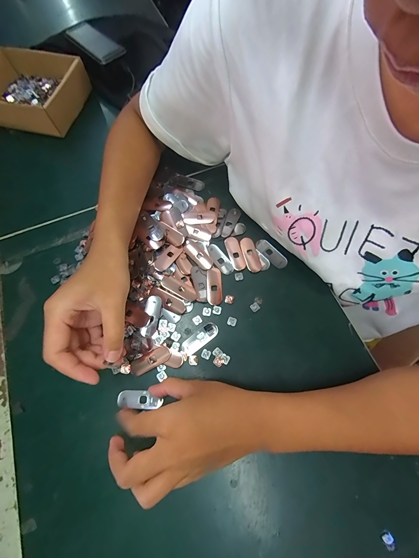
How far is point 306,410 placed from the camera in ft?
0.73

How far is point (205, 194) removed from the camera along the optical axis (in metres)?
0.38

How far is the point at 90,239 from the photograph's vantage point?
345 millimetres

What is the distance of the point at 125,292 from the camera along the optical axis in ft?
0.79

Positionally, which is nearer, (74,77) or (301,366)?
(301,366)

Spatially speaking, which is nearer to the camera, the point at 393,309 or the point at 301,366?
the point at 301,366

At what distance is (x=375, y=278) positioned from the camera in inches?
10.37

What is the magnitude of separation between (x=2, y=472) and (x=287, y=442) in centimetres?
29.3

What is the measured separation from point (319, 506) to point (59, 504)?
0.26 meters

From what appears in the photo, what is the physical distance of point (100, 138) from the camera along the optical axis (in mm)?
455

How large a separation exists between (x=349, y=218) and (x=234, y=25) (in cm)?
18.9

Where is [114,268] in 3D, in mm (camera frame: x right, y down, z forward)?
(-92, -10, 240)

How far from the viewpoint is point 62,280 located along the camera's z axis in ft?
1.08

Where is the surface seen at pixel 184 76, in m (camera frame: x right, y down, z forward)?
(-0.025, -0.205, 0.250)

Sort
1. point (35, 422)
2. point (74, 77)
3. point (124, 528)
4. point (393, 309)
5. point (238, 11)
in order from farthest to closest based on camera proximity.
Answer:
1. point (74, 77)
2. point (393, 309)
3. point (35, 422)
4. point (124, 528)
5. point (238, 11)

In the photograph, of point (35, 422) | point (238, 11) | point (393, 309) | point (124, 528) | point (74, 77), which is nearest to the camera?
point (238, 11)

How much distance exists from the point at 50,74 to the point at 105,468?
27.64 inches

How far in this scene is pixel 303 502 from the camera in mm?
253

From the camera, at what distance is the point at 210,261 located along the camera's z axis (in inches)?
12.80

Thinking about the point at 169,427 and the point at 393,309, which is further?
the point at 393,309

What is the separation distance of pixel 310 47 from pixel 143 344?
0.30 m

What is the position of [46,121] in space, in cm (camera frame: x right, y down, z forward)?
(-25.8, -25.0, 39.3)

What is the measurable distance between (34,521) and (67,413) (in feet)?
0.30
